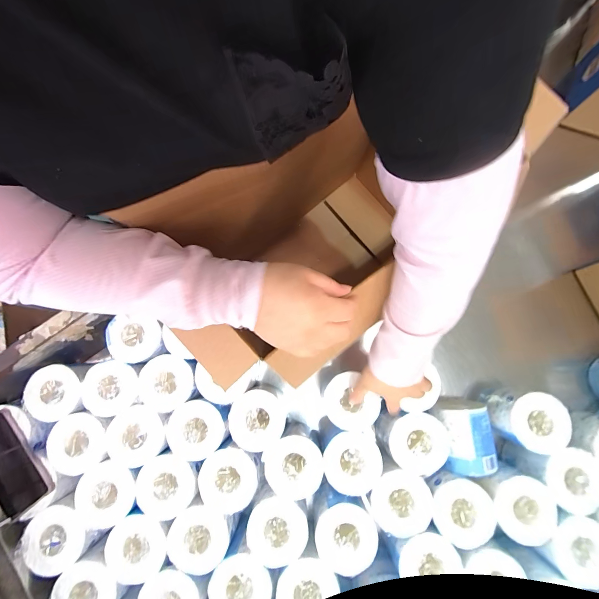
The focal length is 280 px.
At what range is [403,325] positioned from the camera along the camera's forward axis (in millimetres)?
330

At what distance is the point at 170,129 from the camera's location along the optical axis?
16.5cm

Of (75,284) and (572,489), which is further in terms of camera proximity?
(572,489)

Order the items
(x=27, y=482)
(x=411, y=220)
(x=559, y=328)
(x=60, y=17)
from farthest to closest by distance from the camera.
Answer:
(x=559, y=328), (x=27, y=482), (x=411, y=220), (x=60, y=17)

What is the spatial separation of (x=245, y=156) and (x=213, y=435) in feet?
1.500

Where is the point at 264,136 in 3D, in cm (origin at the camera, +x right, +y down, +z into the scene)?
(-2.3, -10.6, 18.6)

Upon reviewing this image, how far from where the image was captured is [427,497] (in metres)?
0.470

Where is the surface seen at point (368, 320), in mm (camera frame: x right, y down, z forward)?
(93, 28, 385)

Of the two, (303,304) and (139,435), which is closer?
(303,304)

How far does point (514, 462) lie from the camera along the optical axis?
0.548m

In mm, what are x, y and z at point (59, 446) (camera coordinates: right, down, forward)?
(-412, 252, 489)

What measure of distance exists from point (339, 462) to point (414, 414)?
0.154m

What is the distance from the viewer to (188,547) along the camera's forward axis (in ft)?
1.495

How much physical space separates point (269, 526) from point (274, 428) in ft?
0.487

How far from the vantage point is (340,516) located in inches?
18.47

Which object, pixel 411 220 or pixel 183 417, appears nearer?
pixel 411 220

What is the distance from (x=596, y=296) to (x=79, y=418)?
3.509 feet

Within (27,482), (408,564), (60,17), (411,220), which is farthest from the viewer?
(27,482)

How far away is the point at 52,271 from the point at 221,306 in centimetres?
14.3

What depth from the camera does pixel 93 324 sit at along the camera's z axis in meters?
0.519

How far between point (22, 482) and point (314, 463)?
0.528 m

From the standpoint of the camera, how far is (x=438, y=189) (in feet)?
0.674

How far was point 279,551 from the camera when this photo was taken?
455 millimetres
